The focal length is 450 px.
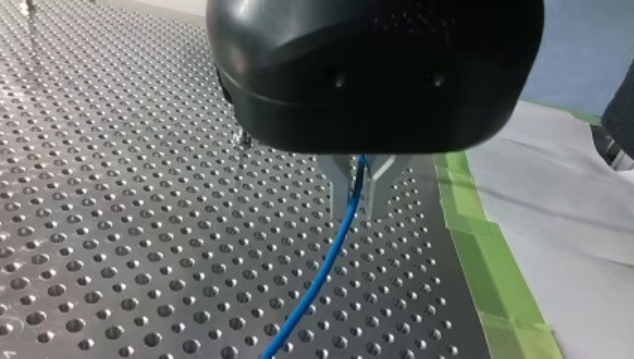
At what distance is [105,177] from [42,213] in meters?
0.054

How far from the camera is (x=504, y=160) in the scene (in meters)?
0.555

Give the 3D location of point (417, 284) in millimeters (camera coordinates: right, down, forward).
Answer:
(68, 65, 322)

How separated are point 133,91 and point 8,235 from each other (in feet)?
0.784

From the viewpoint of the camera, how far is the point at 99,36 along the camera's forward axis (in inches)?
23.15

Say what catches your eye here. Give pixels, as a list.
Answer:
- blue cable (329, 259)

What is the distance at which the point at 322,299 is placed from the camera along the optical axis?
29.3 centimetres

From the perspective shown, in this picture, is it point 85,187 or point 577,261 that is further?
point 577,261

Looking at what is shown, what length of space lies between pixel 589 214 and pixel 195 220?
0.418m

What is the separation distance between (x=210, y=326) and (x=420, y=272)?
0.513 feet

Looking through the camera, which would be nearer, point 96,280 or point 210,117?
point 96,280

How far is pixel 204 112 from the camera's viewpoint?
1.551 ft

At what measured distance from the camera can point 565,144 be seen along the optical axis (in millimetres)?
682

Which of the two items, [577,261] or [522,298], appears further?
[577,261]

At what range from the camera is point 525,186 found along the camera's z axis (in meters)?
0.512

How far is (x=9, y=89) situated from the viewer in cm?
42.7

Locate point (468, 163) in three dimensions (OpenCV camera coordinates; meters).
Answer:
(0.165, -0.034, 0.511)

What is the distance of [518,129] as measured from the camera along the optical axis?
2.167ft
